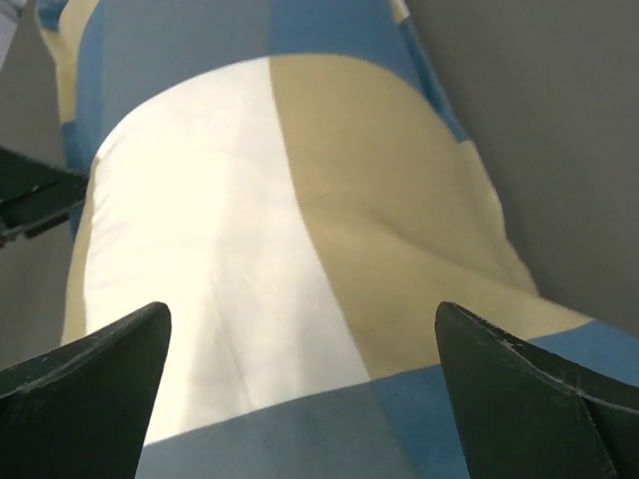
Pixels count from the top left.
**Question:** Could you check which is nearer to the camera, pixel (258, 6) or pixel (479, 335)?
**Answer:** pixel (479, 335)

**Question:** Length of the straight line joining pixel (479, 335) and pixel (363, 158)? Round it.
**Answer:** ~15 centimeters

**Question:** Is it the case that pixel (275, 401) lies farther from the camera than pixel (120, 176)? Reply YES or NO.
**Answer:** NO

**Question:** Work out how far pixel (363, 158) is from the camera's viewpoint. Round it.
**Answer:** ~24 centimeters

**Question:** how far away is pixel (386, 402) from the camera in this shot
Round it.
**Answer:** ~20 centimeters

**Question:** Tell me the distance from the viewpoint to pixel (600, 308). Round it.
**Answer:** ~35 centimeters

